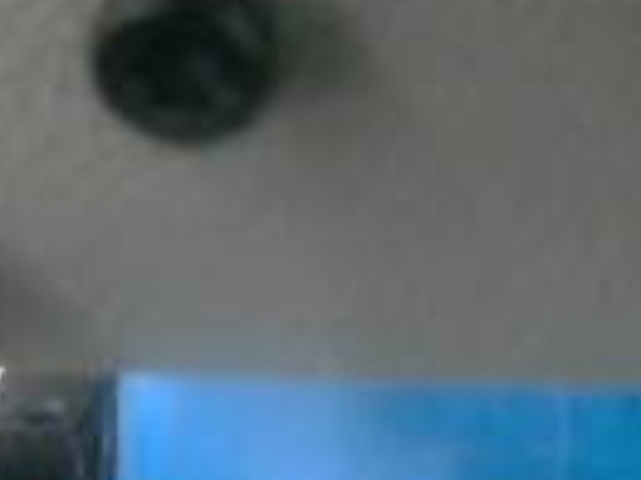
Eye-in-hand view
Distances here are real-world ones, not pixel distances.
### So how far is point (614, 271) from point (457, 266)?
0.8 centimeters.

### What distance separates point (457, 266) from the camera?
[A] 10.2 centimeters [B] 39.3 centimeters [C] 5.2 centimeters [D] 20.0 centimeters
[C] 5.2 centimeters

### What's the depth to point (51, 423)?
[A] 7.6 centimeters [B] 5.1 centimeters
[A] 7.6 centimeters

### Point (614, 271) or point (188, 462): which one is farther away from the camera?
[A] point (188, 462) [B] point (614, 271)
[A] point (188, 462)

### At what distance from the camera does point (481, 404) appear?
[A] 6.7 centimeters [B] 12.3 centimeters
[A] 6.7 centimeters

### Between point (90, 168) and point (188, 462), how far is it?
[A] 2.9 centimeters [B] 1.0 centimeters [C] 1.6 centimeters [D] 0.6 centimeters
[A] 2.9 centimeters

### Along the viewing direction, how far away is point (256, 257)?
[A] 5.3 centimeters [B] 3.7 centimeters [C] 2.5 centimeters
[A] 5.3 centimeters

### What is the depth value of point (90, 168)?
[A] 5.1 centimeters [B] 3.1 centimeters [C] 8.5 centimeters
[A] 5.1 centimeters

